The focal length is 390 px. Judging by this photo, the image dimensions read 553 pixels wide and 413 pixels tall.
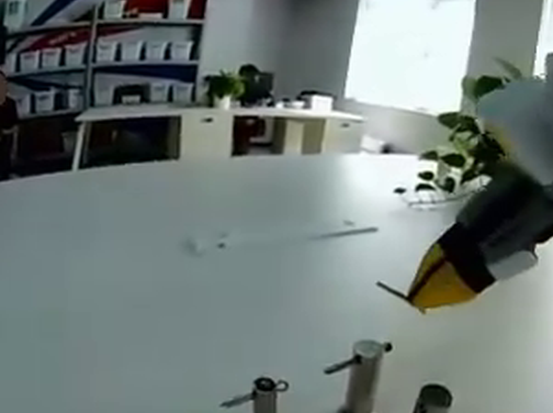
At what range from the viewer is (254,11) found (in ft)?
17.387

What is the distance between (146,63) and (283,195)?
4724 millimetres

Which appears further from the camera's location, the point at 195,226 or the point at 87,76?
the point at 87,76

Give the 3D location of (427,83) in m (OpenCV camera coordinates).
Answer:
(1.357, -1.197, 3.342)

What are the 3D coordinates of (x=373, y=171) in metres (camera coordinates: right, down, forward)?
(0.270, -0.101, 1.067)

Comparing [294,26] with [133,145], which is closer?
[133,145]

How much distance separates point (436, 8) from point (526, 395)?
380.6cm

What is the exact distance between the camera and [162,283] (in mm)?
416

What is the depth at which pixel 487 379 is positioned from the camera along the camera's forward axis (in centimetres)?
27.3

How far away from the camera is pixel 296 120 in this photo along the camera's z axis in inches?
147.04

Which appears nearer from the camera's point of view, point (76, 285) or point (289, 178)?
point (76, 285)

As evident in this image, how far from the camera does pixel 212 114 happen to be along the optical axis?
2.942 m

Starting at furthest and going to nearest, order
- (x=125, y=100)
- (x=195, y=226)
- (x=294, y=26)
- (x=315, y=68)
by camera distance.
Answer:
(x=294, y=26) > (x=315, y=68) > (x=125, y=100) > (x=195, y=226)

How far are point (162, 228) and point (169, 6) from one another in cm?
514.3

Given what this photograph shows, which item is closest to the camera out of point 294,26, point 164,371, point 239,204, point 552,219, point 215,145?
point 552,219

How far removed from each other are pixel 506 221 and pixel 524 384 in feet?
0.514

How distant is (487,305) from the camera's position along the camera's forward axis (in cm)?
39.3

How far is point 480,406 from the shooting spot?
0.796 ft

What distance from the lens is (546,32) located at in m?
2.109

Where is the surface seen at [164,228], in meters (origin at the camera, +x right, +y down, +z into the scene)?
(-0.171, 0.029, 0.575)

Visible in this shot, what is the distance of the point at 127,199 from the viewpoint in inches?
27.86

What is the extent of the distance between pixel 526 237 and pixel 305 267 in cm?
29.8

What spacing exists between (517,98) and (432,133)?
133.45 inches
